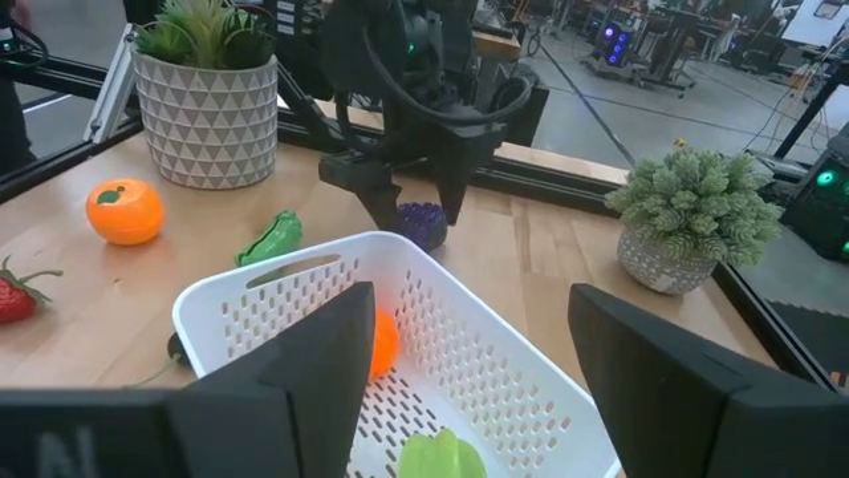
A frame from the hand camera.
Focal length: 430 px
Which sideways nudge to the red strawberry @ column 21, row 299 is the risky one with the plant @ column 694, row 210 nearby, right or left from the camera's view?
Right.
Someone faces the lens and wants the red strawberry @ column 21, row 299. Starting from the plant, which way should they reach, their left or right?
Right.
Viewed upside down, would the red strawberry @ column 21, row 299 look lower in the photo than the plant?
No.
